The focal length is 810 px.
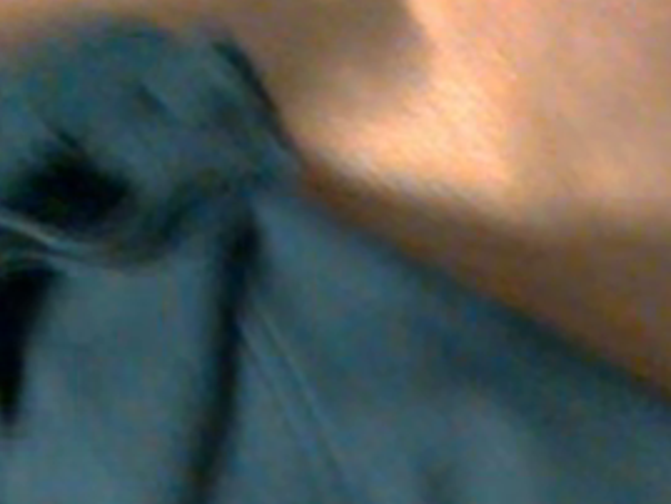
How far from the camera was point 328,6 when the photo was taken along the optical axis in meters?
0.209

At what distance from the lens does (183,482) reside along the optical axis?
0.655 feet

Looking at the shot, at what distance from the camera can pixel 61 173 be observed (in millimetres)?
220

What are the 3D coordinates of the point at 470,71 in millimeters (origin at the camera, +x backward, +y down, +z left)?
(-203, -44, -33)

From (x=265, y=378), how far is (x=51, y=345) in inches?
2.29

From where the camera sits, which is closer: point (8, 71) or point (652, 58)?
point (652, 58)

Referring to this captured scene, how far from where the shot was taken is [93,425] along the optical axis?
204 mm

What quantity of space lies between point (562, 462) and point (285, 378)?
2.73 inches

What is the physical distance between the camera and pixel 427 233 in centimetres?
20.5

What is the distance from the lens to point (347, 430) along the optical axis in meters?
0.195

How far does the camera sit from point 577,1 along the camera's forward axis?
0.647 ft

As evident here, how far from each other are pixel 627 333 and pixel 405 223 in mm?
60

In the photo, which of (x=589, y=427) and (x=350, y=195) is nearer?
(x=589, y=427)

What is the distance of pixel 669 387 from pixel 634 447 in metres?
0.018

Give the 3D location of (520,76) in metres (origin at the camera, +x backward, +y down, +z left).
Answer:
(-0.200, -0.042, -0.044)

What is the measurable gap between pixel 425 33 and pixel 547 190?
49 mm

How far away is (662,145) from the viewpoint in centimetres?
19.4

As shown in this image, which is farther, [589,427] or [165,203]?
[165,203]

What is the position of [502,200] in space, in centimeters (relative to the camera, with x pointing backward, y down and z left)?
(-20.1, -1.2, -4.1)

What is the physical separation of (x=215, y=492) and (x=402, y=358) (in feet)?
0.192

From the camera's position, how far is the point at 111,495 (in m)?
0.200
